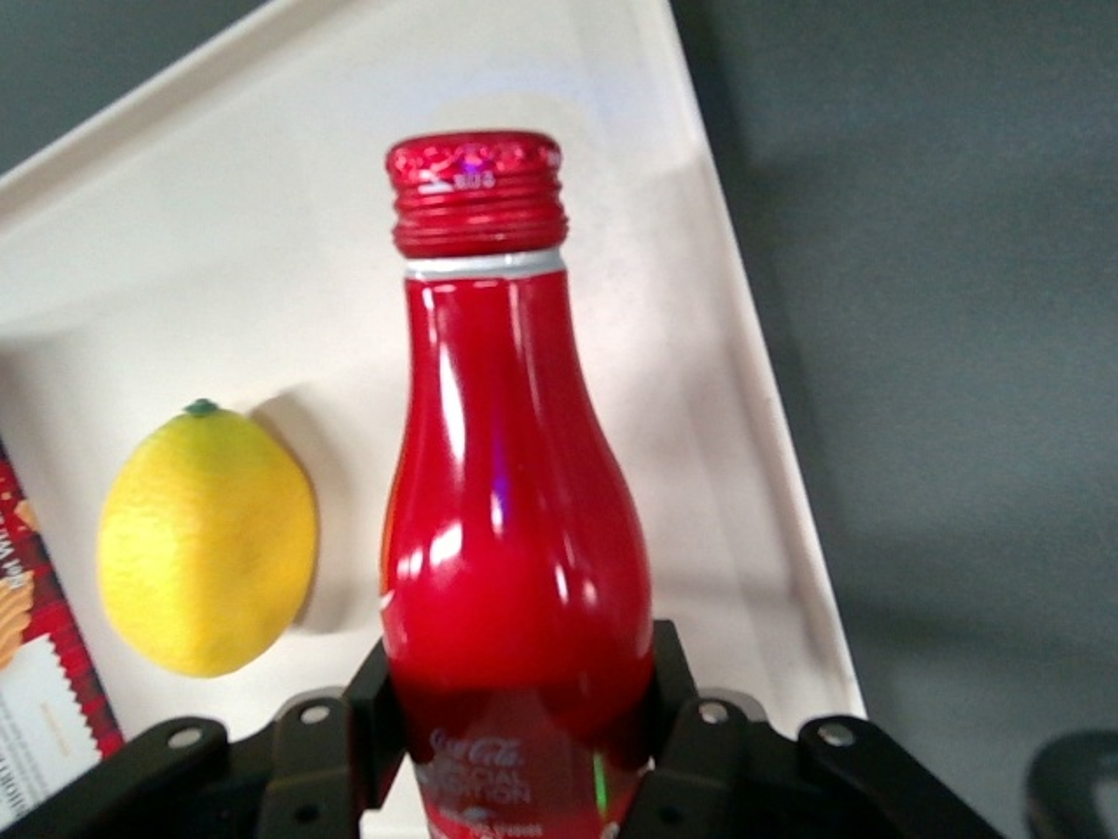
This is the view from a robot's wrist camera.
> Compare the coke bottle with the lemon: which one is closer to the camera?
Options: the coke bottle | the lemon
the coke bottle
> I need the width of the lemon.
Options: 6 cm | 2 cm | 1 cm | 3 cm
6 cm
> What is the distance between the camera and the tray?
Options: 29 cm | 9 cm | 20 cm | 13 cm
20 cm
